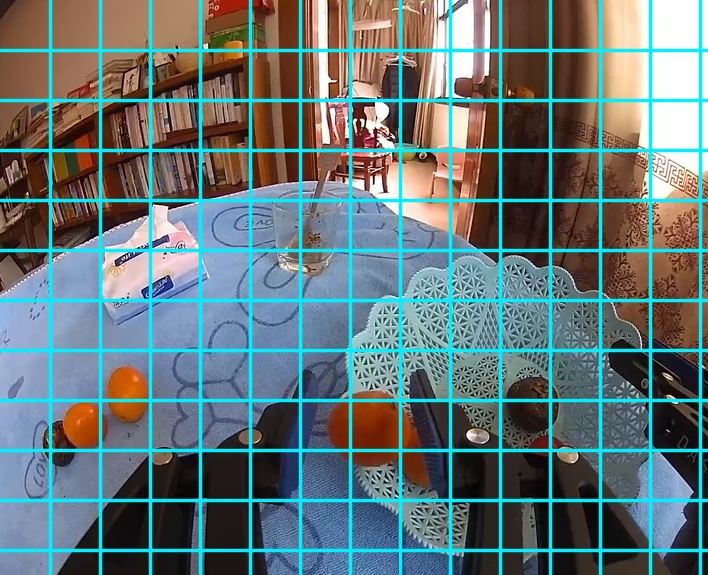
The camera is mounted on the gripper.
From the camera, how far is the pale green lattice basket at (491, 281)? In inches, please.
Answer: 9.1
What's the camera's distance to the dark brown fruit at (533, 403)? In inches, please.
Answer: 6.5
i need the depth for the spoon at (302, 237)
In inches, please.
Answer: 11.9
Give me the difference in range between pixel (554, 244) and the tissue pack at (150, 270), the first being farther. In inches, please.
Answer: 17.2
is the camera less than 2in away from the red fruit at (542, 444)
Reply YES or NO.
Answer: NO
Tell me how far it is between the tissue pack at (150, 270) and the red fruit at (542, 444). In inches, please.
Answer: 14.6
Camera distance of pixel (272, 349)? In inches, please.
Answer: 9.6
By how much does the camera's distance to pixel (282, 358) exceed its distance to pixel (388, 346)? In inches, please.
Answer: 1.3
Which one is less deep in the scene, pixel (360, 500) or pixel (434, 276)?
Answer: pixel (360, 500)
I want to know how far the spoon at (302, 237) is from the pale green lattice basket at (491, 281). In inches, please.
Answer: 7.3
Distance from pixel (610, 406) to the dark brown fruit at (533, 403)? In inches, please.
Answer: 2.6
